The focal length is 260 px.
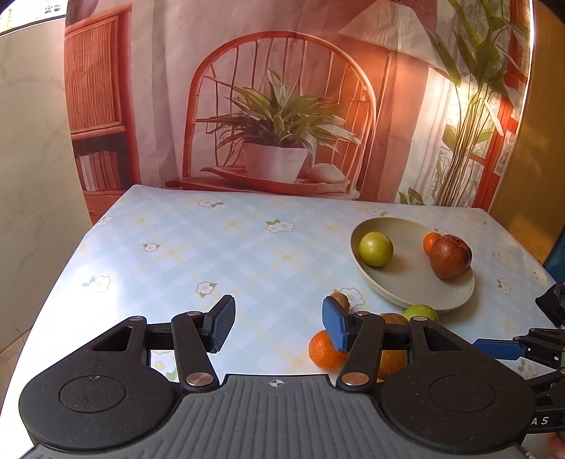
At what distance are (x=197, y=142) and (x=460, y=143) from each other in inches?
25.85

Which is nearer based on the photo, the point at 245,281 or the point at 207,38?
the point at 245,281

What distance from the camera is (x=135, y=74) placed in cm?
41.6

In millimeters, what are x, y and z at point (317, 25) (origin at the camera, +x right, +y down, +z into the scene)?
(80, -410, 386)

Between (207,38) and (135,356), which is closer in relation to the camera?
(135,356)

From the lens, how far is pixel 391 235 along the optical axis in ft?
1.298

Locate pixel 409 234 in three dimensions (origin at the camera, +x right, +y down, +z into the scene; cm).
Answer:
(21.6, -0.6, 39.3)

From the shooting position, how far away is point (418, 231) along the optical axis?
39.0cm

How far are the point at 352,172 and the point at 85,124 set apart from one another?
64.7 centimetres

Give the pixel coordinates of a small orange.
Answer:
(432, 242)

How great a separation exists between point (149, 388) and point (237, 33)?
549mm

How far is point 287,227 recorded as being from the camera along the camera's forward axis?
0.407 metres

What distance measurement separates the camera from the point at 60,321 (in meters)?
0.217

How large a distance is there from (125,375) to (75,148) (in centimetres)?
68.8

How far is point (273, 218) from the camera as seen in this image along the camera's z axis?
1.388ft

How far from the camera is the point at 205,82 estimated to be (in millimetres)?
451

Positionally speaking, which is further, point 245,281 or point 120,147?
point 120,147

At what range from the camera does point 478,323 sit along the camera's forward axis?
0.260 meters
